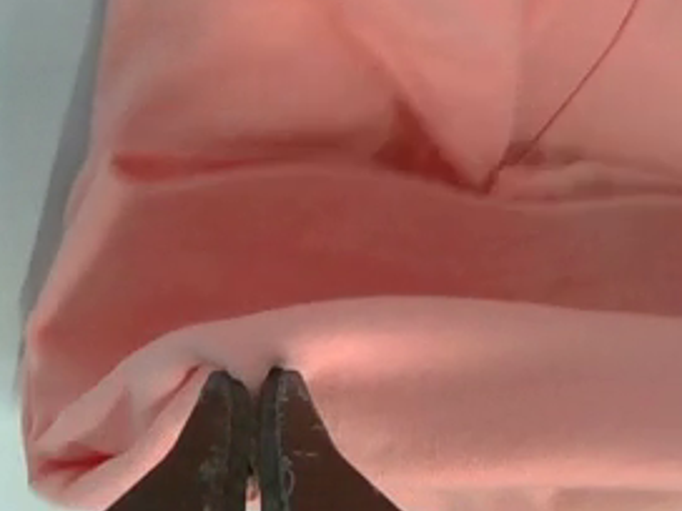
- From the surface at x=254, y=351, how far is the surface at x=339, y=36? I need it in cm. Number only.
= 8.8
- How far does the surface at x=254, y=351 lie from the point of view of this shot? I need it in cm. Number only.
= 15.4
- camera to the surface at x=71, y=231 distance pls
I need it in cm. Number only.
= 20.4
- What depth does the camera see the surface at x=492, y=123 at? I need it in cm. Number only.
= 23.7
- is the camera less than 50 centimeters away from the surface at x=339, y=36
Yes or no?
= yes
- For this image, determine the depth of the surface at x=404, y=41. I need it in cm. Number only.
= 21.5
